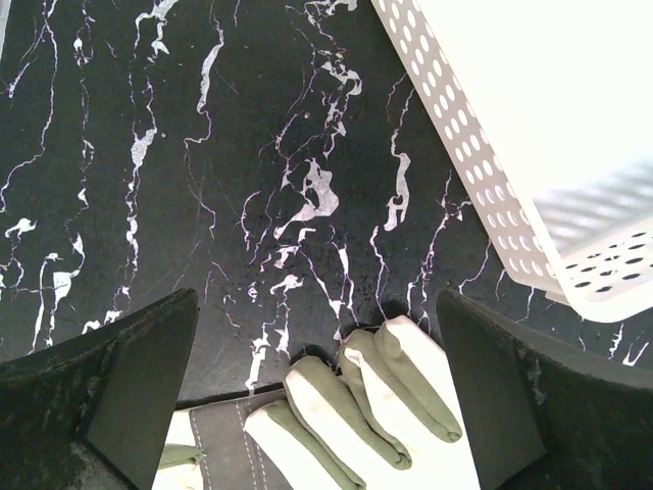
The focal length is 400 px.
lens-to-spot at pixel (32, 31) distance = 27.5 cm.
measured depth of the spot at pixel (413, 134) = 26.5 cm.
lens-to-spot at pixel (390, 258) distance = 26.7 cm.
